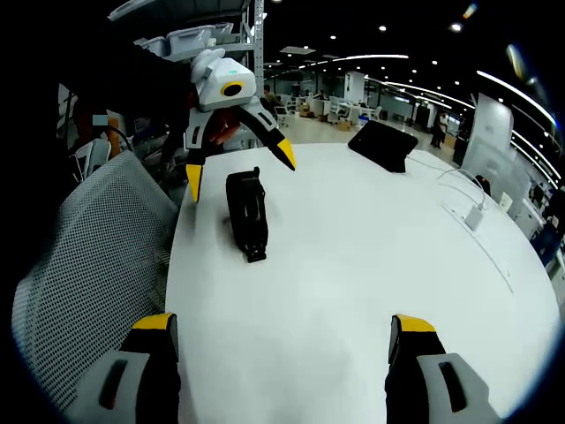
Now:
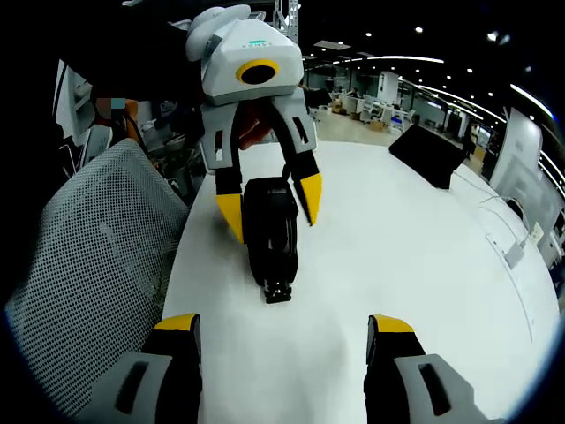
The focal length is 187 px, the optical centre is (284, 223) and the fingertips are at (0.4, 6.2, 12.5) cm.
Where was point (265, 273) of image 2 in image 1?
[245, 239]
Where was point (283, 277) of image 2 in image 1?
[258, 240]
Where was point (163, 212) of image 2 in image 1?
[158, 212]
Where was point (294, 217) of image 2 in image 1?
[262, 195]
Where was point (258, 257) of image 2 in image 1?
[240, 228]
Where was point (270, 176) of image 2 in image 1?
[244, 170]
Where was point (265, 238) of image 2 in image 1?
[242, 208]
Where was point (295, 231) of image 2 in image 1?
[265, 205]
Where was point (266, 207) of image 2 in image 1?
[241, 190]
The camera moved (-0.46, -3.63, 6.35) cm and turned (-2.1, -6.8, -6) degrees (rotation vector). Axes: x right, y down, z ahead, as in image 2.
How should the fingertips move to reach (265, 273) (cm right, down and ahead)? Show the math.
Match in image 1: (245, 239)
Lens distortion: small
With the camera's turn undone = (245, 239) rotated by (2.1, 6.8, 6) degrees = (267, 229)
Parallax in y = 229 - 273 = -44 px
Pixels from centre = 229 - 223 = 6 px
Depth = (focal length * move down - pixels from centre * move ahead) / parallax = (187 * (-3.63) - 6 * 6.35) / (-44) = (-678.81 - 38.1) / (-44) = -716.91 / (-44) = 16.3 cm
Right of the camera = (x - centre x) * depth / focal length = (265 - 284) * 16.3 / 187 = -1.7 cm
Down from the camera = (y - centre y) * depth / focal length = (273 - 223) * 16.3 / 187 = 4.4 cm
From the fingertips = (right, down, depth) - fingertips = (-1.7, 4.4, 16.3) - (0.4, 6.2, 12.5) = (-2.1, -1.8, 3.8) cm
Is that point where the fingertips would close? no
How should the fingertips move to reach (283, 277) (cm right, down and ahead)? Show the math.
Match in image 1: (258, 240)
Lens distortion: small
With the camera's turn undone = (258, 240) rotated by (2.1, 6.8, 6) degrees = (279, 231)
Parallax in y = 231 - 277 = -46 px
Pixels from centre = 231 - 223 = 8 px
Depth = (focal length * move down - pixels from centre * move ahead) / parallax = (187 * (-3.63) - 8 * 6.35) / (-46) = (-678.81 - 50.8) / (-46) = -729.61 / (-46) = 15.9 cm
Right of the camera = (x - centre x) * depth / focal length = (283 - 284) * 15.9 / 187 = -0.1 cm
Down from the camera = (y - centre y) * depth / focal length = (277 - 223) * 15.9 / 187 = 4.6 cm
From the fingertips = (right, down, depth) - fingertips = (-0.1, 4.6, 15.9) - (0.4, 6.2, 12.5) = (-0.5, -1.6, 3.4) cm
Is that point where the fingertips would close? no
